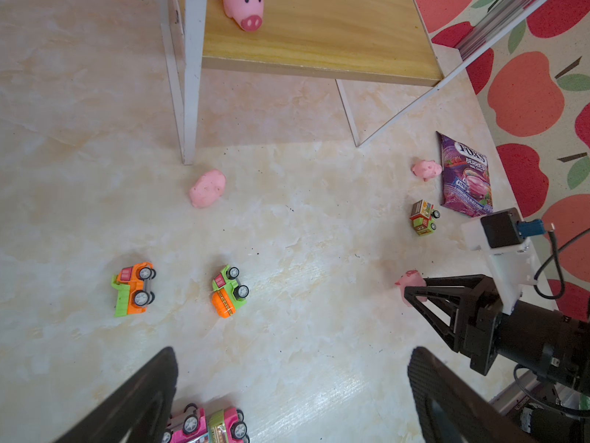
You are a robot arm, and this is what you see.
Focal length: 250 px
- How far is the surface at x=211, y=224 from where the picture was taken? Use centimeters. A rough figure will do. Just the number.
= 31
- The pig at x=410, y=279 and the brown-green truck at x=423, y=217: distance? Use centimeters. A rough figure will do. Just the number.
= 13
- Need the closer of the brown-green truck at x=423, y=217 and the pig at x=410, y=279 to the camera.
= pig
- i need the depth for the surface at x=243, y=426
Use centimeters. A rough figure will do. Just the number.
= 25
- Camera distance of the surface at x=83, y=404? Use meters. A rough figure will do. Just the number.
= 0.23
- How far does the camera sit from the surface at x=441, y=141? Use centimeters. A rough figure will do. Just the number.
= 54
